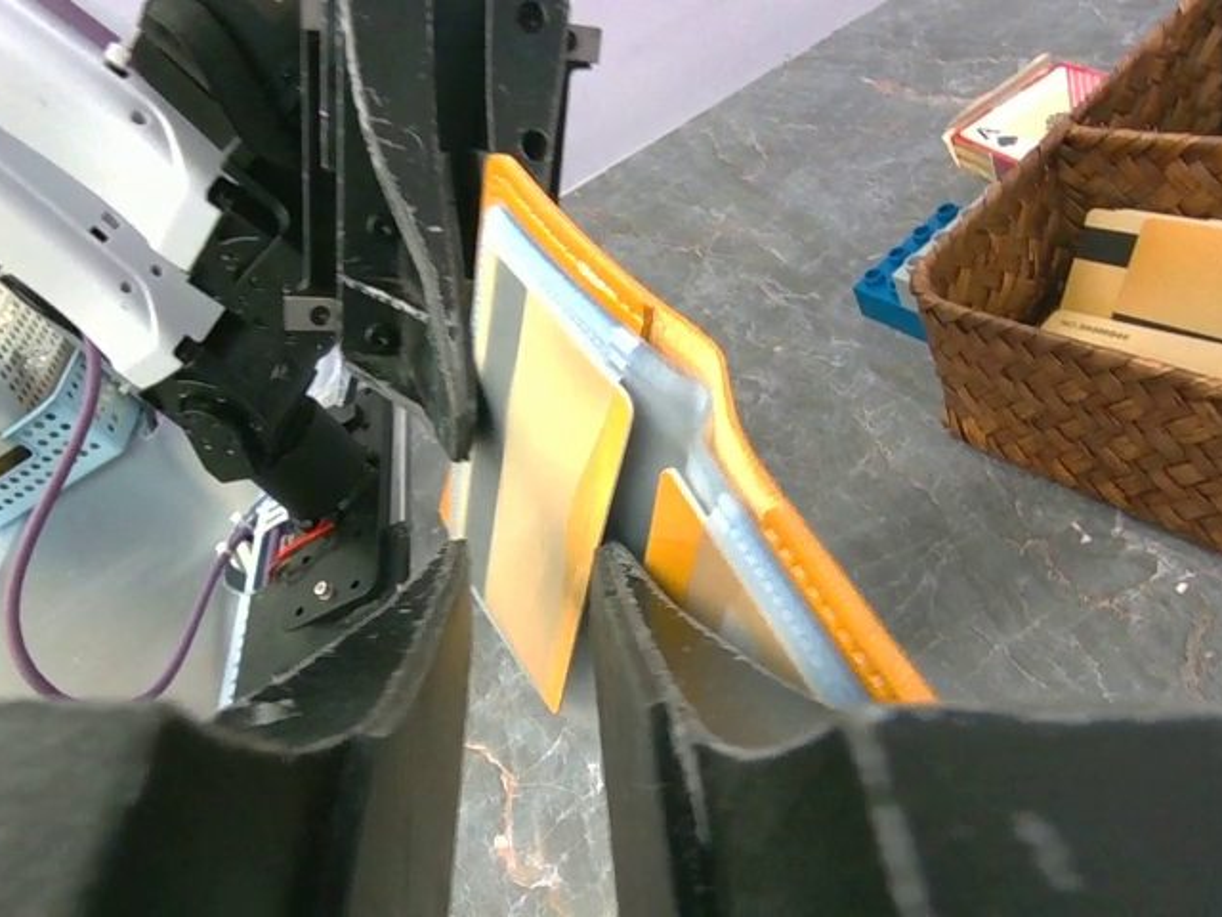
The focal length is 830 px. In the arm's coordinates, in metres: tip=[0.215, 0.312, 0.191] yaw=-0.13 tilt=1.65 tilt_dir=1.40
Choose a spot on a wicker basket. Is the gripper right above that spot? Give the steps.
Wicker basket: at (1209, 457)
Where the gripper would land: (546, 571)
Offset right in the image ~ 0.147 m
Offset up in the image ~ 0.072 m
Image right, in the arm's axes = (cos(yaw), sin(yaw)) = (cos(-0.13), sin(-0.13)) = (0.992, -0.130)
Image up, in the arm's axes = (-sin(yaw), cos(yaw)) = (0.130, 0.992)
Move = offset right * image right + offset up * image up = 0.147 * (0.992, -0.130) + 0.072 * (0.130, 0.992) = (0.155, 0.052) m
Target = tip + move = (0.215, 0.312) + (0.155, 0.052) = (0.370, 0.364) m
Length of the move = sqrt(0.155**2 + 0.052**2) = 0.163 m
Lined up (within 0.02 m)? 0.163 >= 0.02, so no
